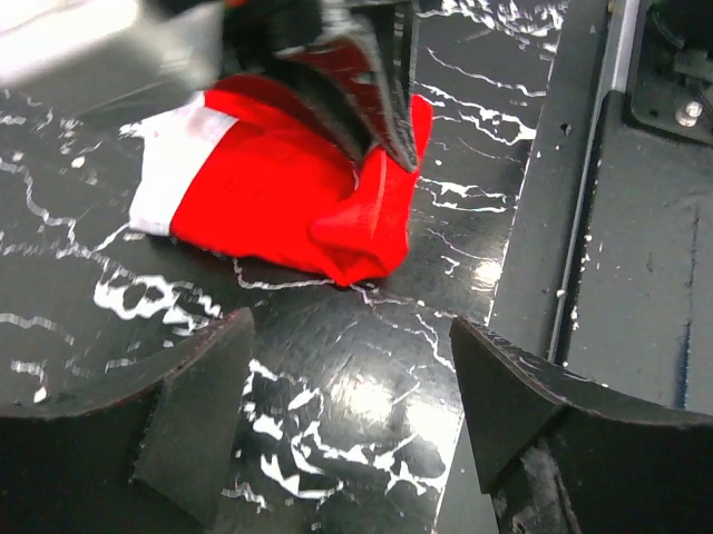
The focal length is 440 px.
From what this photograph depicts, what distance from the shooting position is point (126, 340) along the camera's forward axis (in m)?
0.219

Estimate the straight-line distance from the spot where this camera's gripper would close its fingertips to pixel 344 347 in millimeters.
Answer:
77

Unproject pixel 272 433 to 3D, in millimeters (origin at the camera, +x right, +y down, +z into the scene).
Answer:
(-41, 77, 206)

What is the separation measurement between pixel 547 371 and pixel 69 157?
0.938 feet

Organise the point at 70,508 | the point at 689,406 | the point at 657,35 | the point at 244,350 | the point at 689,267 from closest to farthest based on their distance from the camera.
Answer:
1. the point at 70,508
2. the point at 244,350
3. the point at 689,406
4. the point at 689,267
5. the point at 657,35

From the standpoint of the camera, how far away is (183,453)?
92 millimetres

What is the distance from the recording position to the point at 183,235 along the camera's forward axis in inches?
8.95

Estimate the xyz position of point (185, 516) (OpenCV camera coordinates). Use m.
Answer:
(-0.038, 0.054, 0.094)

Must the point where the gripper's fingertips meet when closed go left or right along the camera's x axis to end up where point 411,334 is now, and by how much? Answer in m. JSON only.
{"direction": "right", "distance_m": 0.030}

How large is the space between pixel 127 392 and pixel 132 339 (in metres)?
0.159

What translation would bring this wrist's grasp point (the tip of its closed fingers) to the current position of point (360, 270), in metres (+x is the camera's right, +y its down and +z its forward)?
(0.003, -0.019, 0.072)

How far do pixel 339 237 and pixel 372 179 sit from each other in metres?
0.031

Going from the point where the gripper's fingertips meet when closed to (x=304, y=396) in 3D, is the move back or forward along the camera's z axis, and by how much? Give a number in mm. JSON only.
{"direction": "forward", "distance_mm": 64}

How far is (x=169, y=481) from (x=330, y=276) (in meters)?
0.150

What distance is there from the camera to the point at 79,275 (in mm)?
231

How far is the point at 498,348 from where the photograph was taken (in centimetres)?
10.9

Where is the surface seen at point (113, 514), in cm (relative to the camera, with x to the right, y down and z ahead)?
(-4.0, 4.0, 7.0)

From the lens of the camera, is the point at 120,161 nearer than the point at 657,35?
Yes

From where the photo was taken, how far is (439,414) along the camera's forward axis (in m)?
0.213

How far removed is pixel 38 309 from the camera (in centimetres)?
22.3

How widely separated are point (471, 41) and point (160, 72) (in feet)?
0.929

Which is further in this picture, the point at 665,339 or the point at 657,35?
the point at 657,35

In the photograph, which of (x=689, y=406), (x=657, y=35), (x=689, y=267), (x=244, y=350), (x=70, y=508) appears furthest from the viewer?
(x=657, y=35)

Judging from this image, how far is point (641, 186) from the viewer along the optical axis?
0.267 meters

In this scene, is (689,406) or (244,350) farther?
(689,406)

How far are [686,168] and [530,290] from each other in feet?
0.434

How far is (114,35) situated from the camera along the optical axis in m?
0.078
